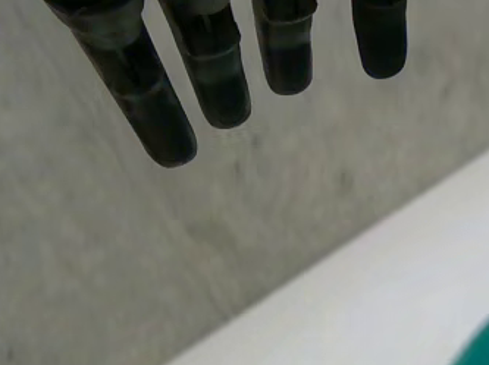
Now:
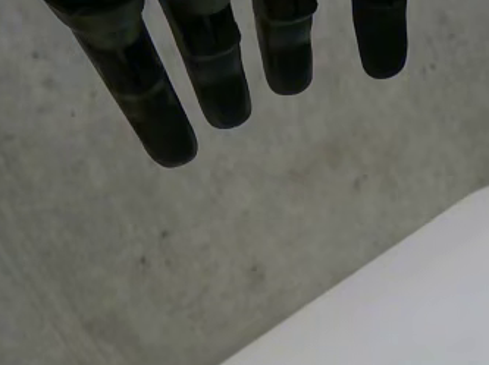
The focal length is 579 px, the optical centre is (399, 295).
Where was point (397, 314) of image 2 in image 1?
[481, 219]
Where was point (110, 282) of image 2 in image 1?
[209, 187]
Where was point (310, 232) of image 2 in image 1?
[397, 140]
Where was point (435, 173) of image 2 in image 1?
out of view
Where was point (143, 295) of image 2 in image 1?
[238, 200]
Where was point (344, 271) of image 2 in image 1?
[431, 181]
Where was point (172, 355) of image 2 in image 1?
[266, 259]
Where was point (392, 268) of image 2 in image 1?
[480, 177]
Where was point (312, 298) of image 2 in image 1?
[398, 207]
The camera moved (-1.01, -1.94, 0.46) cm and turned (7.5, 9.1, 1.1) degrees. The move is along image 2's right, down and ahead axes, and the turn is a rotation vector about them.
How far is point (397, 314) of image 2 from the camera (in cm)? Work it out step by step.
In image 1: (481, 219)
Lens distortion: small
Corrected for the turn = (481, 219) rotated by (-7.5, -9.1, -1.1) degrees = (387, 295)
Parallax in y = 295 − 314 = -19 px
Pixels from centre = 295 − 295 = 0 px
Depth = (focal length × move down − pixels from centre × move ahead) / parallax = (579 × (-1.94) − 0 × 0.46) / (-19) = (-1123.26 − 0) / (-19) = -1123.26 / (-19) = 59.1 cm
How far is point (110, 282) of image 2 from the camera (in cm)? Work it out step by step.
In image 1: (209, 187)
Lens distortion: small
Corrected for the turn = (209, 187) rotated by (-7.5, -9.1, -1.1) degrees = (103, 264)
Parallax in y = 264 − 282 = -18 px
Pixels from centre = 264 − 295 = -31 px
Depth = (focal length × move down − pixels from centre × move ahead) / parallax = (579 × (-1.94) − (-31) × 0.46) / (-18) = (-1123.26 − (-14.26)) / (-18) = -1109 / (-18) = 61.6 cm
